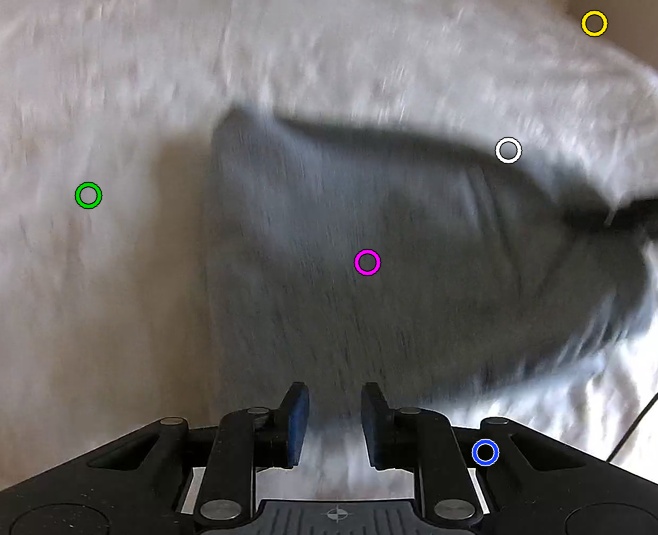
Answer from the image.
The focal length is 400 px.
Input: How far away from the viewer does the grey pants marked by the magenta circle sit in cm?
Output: Along the camera's viewing axis, the grey pants marked by the magenta circle is 24.5 centimetres out.
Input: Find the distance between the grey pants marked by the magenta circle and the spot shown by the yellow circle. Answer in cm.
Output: Straight-line distance, the grey pants marked by the magenta circle to the spot shown by the yellow circle: 223.3 centimetres.
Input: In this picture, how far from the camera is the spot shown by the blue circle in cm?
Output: The spot shown by the blue circle has a depth from the camera of 8.2 centimetres.
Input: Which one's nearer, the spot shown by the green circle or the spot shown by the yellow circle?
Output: Between the spot shown by the green circle and the spot shown by the yellow circle, the one that comes first in depth is the spot shown by the green circle.
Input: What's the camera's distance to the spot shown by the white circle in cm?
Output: The estimated depth of the spot shown by the white circle from the camera is 38.0 centimetres.
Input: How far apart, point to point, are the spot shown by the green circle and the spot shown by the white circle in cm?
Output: Straight-line distance, the spot shown by the green circle to the spot shown by the white circle: 40.2 centimetres.
